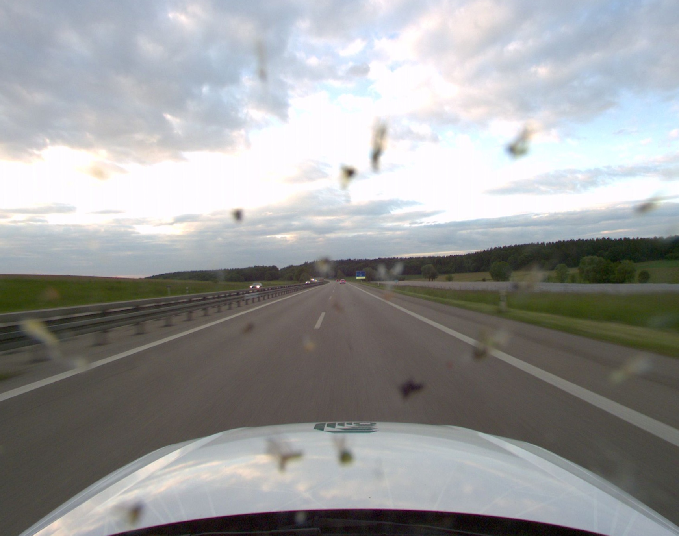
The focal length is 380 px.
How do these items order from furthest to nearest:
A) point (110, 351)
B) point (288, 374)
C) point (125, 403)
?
point (110, 351)
point (288, 374)
point (125, 403)

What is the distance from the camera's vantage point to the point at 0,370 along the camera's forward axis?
743cm

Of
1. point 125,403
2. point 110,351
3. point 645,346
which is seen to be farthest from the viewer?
point 110,351

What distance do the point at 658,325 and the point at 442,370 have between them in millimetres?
7595

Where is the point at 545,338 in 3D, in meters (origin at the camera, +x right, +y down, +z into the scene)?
(5.10, 1.73, 9.41)

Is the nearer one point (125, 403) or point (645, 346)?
point (125, 403)

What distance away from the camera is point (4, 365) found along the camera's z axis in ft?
26.3

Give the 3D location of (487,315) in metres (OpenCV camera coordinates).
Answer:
(6.03, 1.93, 15.54)

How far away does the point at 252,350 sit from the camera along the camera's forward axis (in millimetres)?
8478

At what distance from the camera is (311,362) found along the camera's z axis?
7.18 meters

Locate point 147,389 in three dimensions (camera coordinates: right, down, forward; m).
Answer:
(-2.82, 1.75, 5.56)

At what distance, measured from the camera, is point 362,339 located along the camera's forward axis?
32.3ft

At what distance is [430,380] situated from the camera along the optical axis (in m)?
5.75

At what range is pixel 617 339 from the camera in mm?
8797

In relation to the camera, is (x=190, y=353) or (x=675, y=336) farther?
(x=675, y=336)

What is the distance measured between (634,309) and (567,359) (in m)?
6.12

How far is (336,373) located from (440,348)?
3105 mm

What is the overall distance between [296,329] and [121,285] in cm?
5353

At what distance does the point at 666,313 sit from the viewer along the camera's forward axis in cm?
1000

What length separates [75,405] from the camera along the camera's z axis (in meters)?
4.83

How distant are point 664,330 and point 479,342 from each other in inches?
200

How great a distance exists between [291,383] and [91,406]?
8.53 ft

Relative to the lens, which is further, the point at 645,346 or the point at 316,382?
the point at 645,346
